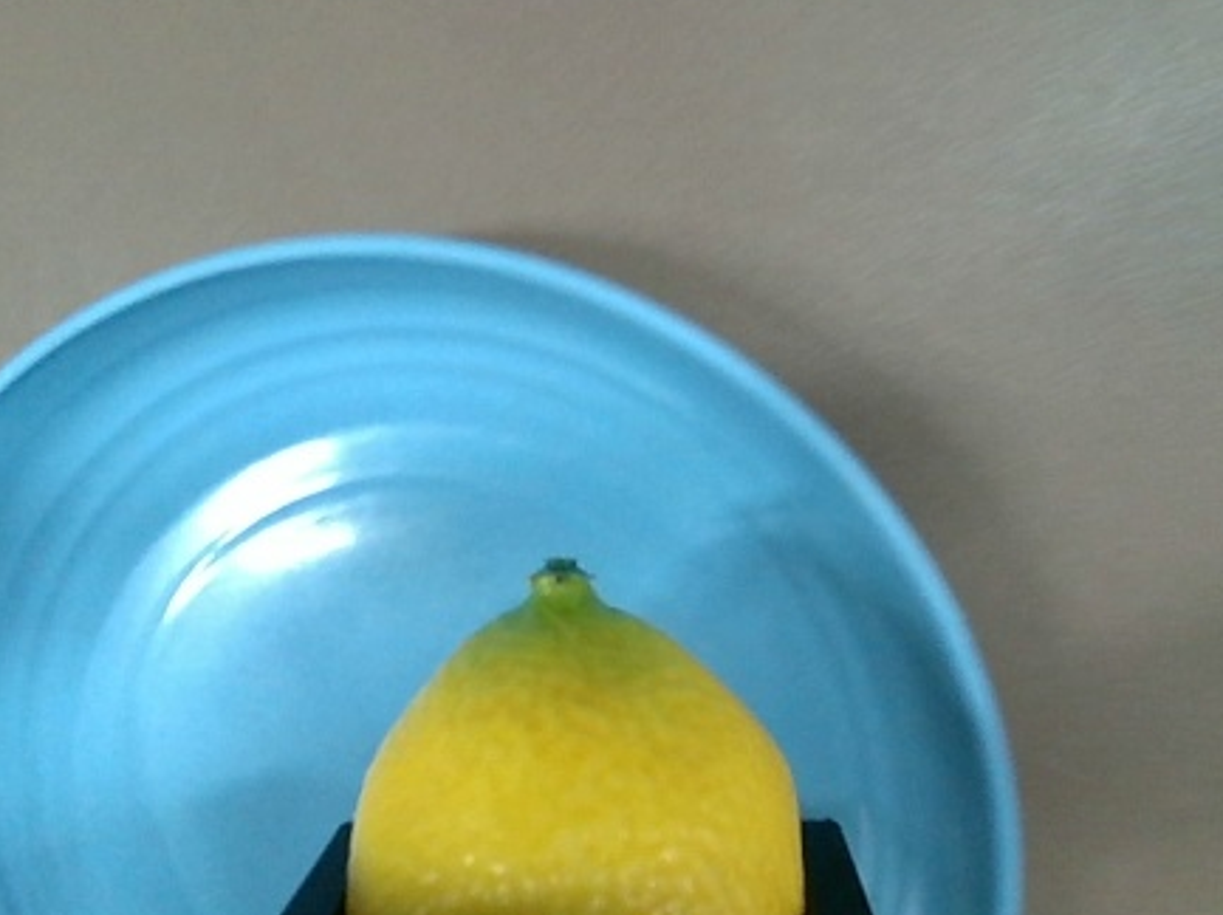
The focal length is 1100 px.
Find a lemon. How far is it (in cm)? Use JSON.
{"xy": [577, 890], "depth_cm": 11.2}
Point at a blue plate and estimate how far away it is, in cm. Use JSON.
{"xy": [162, 585], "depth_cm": 19.2}
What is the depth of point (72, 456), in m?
0.182
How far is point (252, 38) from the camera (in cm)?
18.8
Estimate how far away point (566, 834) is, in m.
0.115
